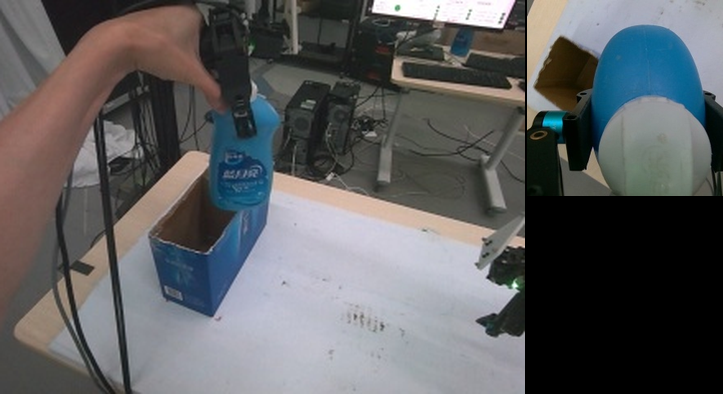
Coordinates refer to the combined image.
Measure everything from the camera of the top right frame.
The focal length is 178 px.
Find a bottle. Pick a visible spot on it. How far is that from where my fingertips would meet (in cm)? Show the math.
Where the fingertips would meet: pixel (643, 109), depth: about 11.4 cm
Bottle: pixel (647, 69), depth: about 8.3 cm
Forward = object depth - fingertip depth = 8.3 - 11.4 = -3.1 cm
Right of the fingertips: about -0.1 cm
Down from the fingertips: about -2.1 cm
Distance = sqrt(forward^2 + right^2 + down^2) = sqrt((-3.1)^2 + (-0.1)^2 + (-2.1)^2) = 3.7 cm
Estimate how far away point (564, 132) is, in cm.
7.9
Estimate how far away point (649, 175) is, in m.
0.055
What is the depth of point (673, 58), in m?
0.088
